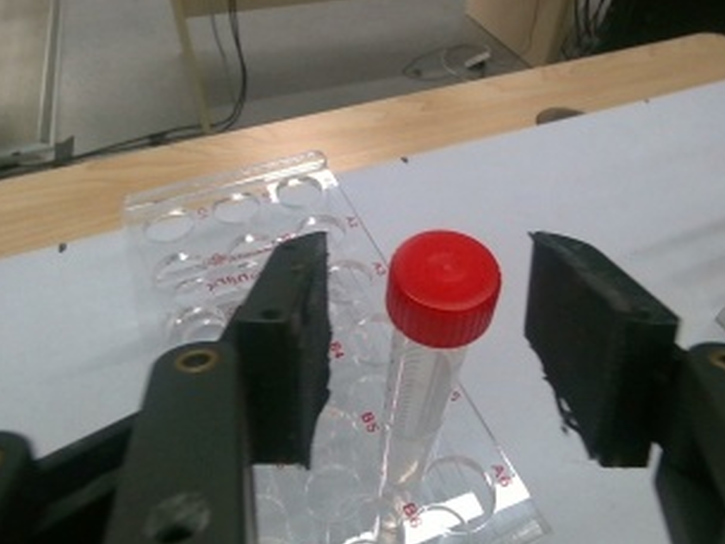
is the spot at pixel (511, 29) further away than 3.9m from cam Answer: Nope.
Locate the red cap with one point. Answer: (442, 289)
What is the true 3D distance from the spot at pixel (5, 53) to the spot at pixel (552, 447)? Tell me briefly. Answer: Straight line: 2.29m.
